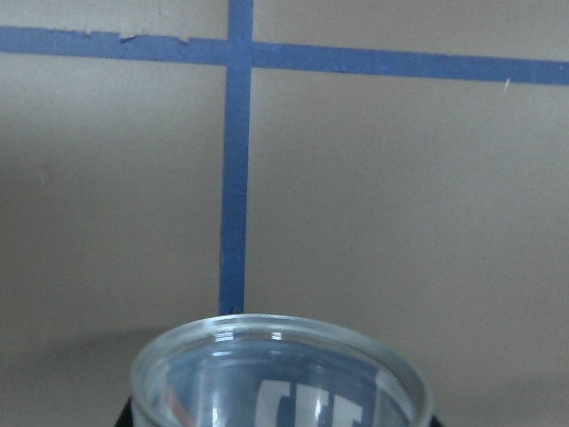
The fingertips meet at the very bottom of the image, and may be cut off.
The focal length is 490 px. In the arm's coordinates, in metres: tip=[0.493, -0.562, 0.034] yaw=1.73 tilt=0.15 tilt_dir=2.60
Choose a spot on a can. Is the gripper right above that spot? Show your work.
Can: at (247, 397)
Going straight down, the gripper lands at: (268, 406)
Offset right in the image ≈ -0.005 m
Offset up in the image ≈ -0.001 m
Image right, in the arm's axes = (cos(yaw), sin(yaw)) = (cos(1.73), sin(1.73)) = (-0.159, 0.987)
Image up, in the arm's axes = (-sin(yaw), cos(yaw)) = (-0.987, -0.159)
Move = offset right × image right + offset up × image up = -0.005 × (-0.159, 0.987) + (-0.001) × (-0.987, -0.159) = (0.002, -0.005) m
Goal = tip + move = (0.493, -0.562) + (0.002, -0.005) = (0.495, -0.567) m
Distance to move = √(0.002² + (-0.005)²) = 0.005 m
Lined up (within 0.02 m)? 0.005 < 0.02, so yes
